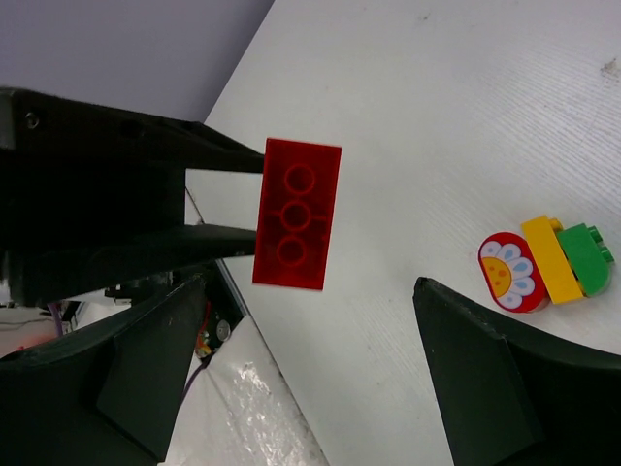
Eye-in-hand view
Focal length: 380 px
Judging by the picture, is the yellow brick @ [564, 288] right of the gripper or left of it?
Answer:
right
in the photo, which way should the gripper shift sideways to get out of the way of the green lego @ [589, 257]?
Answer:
left
